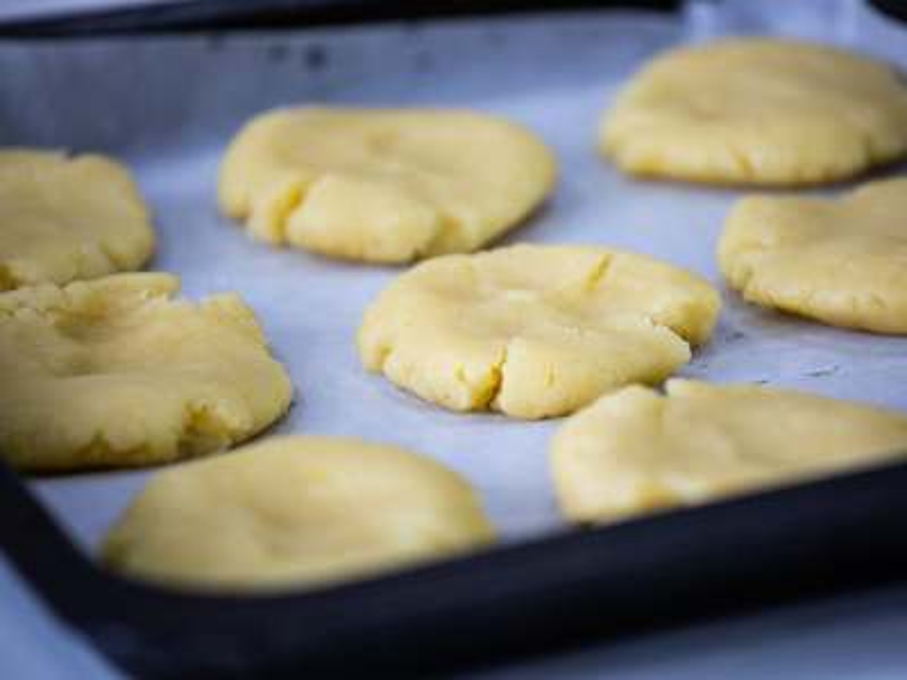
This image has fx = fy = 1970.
Need depth of the shortbread dough round near (293, 515) from the camera. Roughly 357 millimeters.
I'd like the real length of the shortbread dough round near (293, 515), please. around 67 millimeters
